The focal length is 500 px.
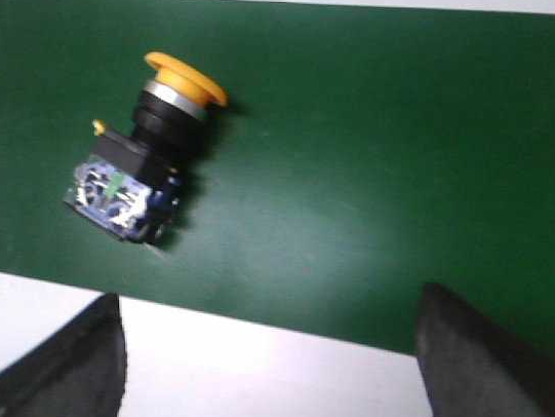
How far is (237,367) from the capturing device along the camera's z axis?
284mm

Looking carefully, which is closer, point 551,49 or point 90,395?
point 90,395

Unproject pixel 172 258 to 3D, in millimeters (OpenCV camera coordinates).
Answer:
(-48, 23, 230)

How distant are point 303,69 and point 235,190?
0.065 meters

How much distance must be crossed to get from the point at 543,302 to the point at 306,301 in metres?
0.092

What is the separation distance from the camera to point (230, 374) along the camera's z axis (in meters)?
0.284

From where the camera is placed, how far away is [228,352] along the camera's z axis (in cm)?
28.7

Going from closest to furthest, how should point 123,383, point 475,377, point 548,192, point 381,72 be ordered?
point 475,377 → point 123,383 → point 548,192 → point 381,72

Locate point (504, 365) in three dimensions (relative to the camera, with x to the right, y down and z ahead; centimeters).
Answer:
(3.5, 2.4, 8.1)

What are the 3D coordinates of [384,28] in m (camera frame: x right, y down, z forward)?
(0.049, -0.083, 0.233)

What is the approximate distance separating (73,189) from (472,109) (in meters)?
0.187

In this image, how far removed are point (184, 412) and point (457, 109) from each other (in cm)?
21.2

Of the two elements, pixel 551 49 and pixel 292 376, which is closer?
pixel 551 49

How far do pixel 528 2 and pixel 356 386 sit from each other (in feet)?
0.768

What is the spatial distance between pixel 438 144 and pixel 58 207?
7.06 inches

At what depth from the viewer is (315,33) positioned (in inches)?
9.39

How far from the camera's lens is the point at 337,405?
273 mm

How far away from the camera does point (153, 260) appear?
23.1cm

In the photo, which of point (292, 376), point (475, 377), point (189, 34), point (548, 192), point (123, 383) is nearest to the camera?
point (475, 377)

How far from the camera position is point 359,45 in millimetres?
234

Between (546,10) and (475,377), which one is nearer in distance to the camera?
(475,377)

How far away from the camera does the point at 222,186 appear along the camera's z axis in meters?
0.232

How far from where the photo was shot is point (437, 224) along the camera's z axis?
0.700 ft
